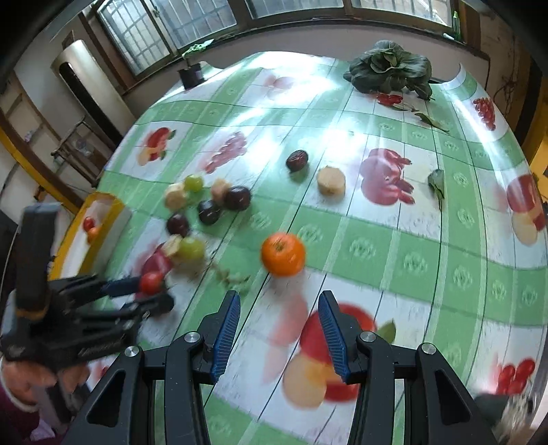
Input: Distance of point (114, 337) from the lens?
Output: 9.9 centimetres.
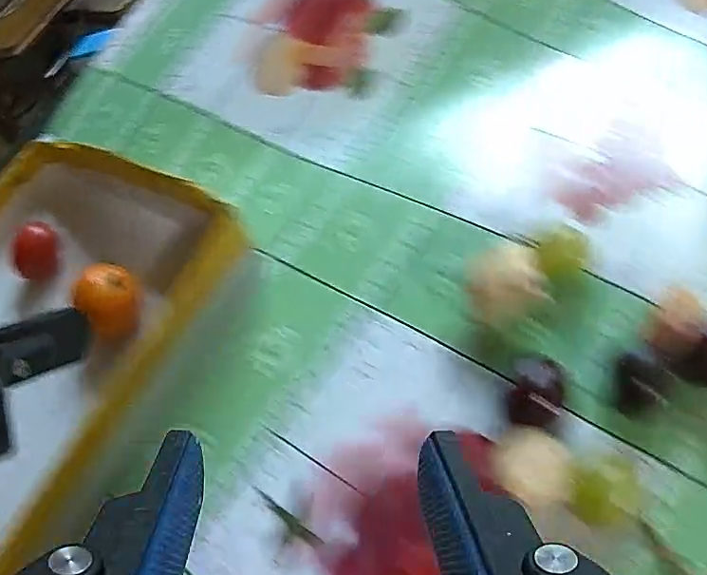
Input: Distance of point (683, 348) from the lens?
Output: 19.6 centimetres.
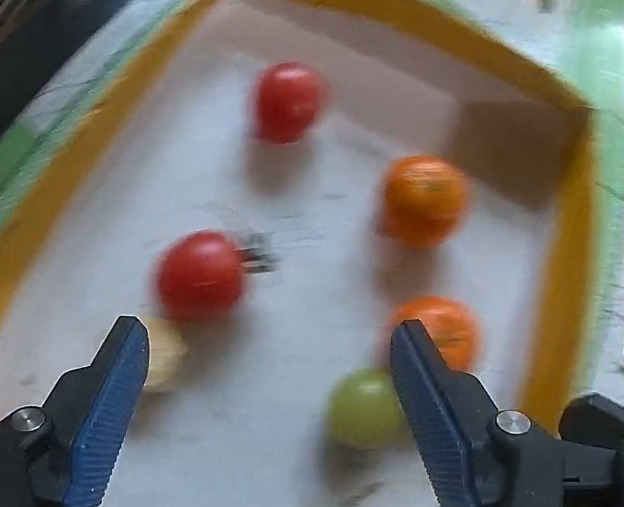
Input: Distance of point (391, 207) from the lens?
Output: 17.6 centimetres.
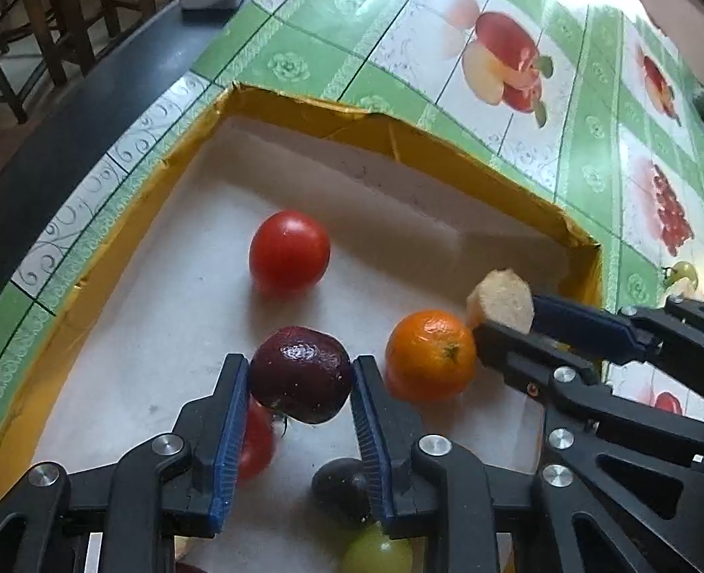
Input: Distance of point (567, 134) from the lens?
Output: 25.7 centimetres.
